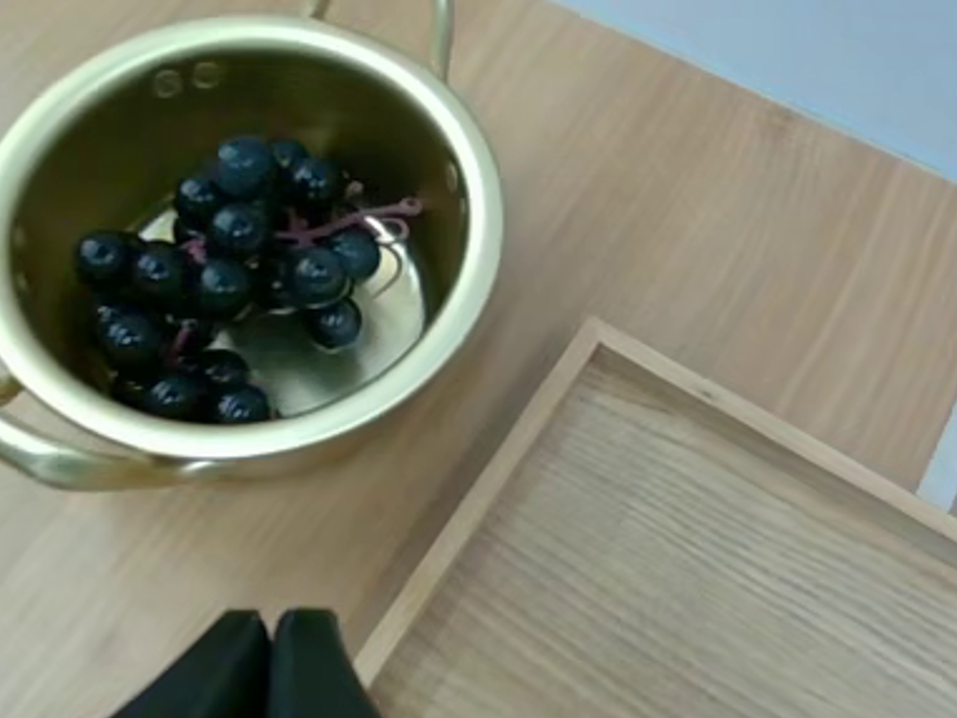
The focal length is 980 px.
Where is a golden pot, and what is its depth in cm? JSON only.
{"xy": [91, 159], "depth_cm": 33.1}
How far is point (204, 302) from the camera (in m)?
0.303
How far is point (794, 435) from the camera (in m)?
0.313
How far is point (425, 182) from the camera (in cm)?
32.6
